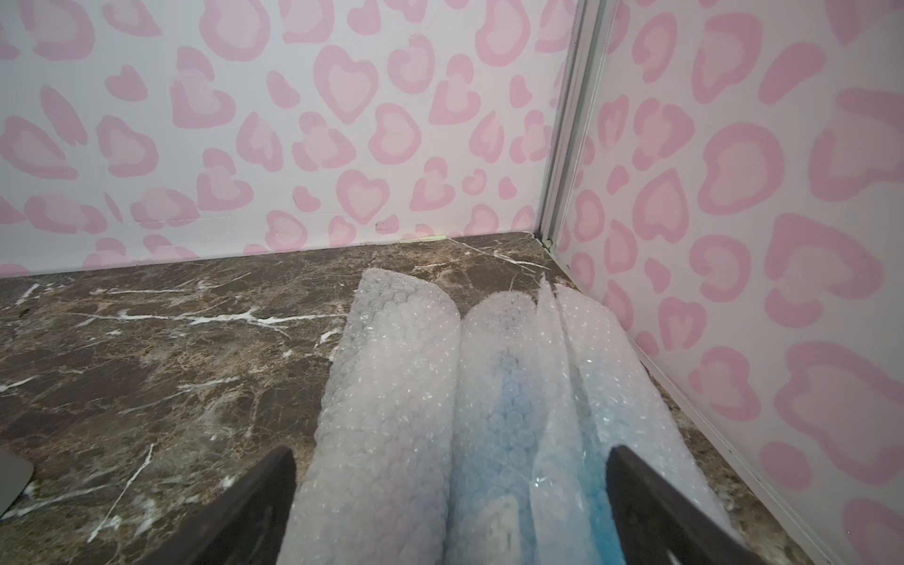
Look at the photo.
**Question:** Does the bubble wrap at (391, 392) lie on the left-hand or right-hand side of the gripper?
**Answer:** left

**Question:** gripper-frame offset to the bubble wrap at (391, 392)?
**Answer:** 3.4 centimetres to the left / 4.4 centimetres down / 7.3 centimetres forward

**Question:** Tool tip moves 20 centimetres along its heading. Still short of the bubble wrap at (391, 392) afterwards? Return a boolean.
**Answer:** false

